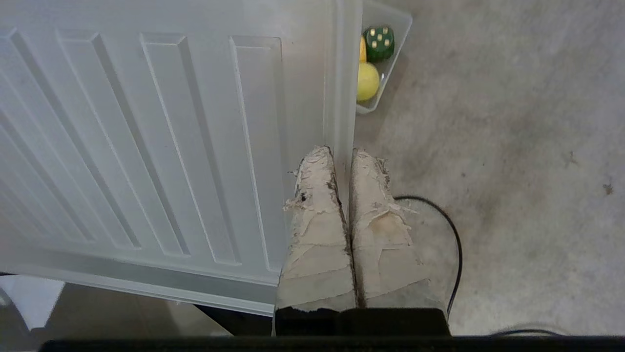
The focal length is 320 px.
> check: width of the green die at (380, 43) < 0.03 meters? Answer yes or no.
no
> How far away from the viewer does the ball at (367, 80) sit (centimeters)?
53 centimeters
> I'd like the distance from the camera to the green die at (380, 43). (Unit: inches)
21 inches
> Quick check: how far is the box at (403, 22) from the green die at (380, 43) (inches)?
2 inches
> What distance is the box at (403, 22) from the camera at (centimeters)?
52 centimeters
